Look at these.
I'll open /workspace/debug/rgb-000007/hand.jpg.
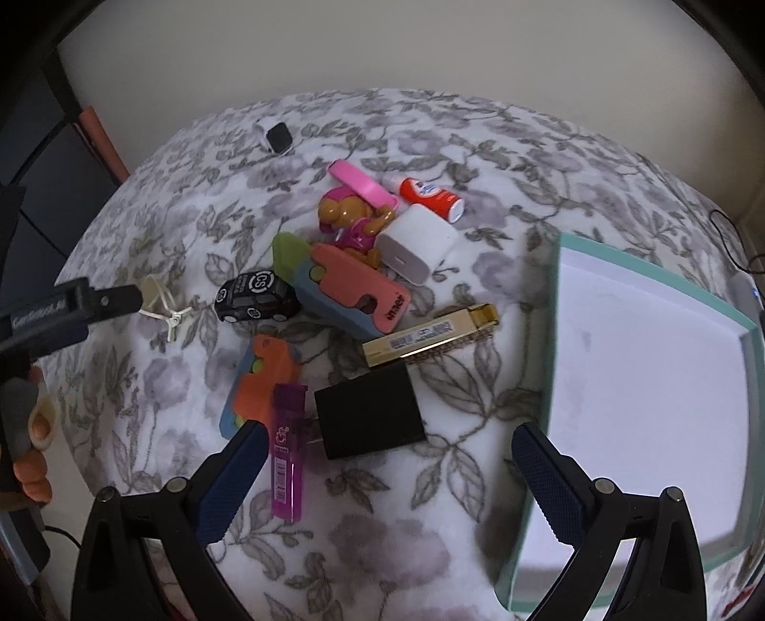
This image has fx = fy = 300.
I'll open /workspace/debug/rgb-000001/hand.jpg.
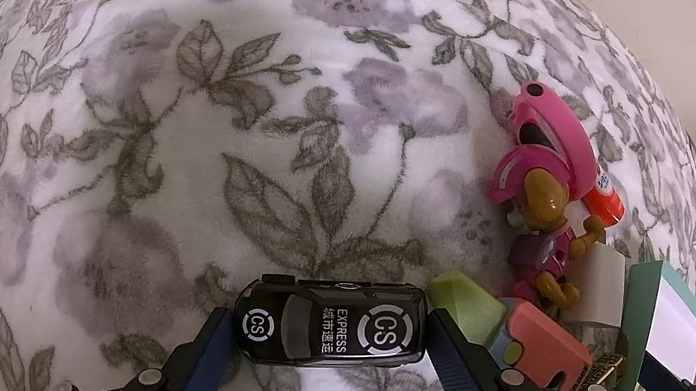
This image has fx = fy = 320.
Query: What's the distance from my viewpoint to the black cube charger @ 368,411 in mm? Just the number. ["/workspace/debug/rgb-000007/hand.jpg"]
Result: 141
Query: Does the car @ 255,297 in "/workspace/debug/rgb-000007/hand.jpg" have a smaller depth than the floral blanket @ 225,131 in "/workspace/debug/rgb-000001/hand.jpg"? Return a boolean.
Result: false
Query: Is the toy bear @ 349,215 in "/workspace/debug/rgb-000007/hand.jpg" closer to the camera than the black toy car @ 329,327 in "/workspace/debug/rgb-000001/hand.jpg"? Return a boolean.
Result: false
